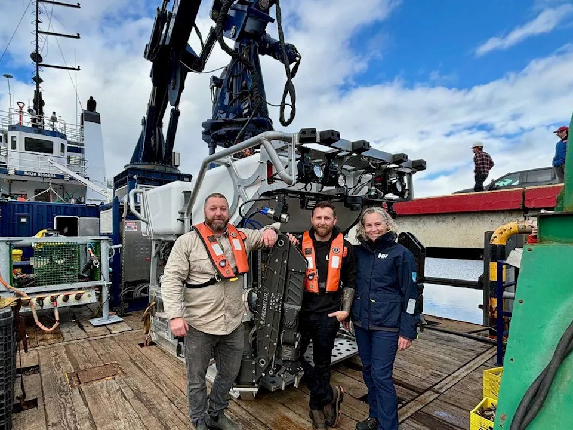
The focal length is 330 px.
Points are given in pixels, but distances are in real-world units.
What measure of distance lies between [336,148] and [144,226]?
3444 millimetres

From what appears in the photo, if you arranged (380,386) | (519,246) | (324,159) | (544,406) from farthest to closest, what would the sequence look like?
(519,246) > (324,159) > (380,386) > (544,406)

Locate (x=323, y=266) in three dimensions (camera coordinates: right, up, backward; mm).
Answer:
(266, -376, -2502)

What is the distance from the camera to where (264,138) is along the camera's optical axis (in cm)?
258

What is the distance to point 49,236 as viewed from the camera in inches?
208

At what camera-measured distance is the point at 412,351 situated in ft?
14.0

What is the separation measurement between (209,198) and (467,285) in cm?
532

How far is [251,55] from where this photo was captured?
5659 millimetres

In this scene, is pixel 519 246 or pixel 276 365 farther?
pixel 519 246

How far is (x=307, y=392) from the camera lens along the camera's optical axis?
314cm

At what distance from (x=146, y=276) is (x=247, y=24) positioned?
187 inches

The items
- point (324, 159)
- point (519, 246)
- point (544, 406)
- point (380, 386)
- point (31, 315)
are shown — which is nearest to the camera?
point (544, 406)

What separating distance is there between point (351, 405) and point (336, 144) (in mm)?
2198

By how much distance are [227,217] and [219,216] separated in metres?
0.08

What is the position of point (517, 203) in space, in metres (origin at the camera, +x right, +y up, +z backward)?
(3.71, 0.18, -5.77)

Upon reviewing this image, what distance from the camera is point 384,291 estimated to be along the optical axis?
231 centimetres

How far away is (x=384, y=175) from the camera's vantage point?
342 centimetres

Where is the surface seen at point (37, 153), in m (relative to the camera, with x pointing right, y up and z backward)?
(-10.76, 2.68, -13.62)

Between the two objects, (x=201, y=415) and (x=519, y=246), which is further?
(x=519, y=246)

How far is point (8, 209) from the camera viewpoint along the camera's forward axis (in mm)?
6304

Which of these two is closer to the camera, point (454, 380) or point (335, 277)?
point (335, 277)

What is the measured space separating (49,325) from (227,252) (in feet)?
15.0

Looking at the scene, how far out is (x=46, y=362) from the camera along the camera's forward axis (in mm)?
3616
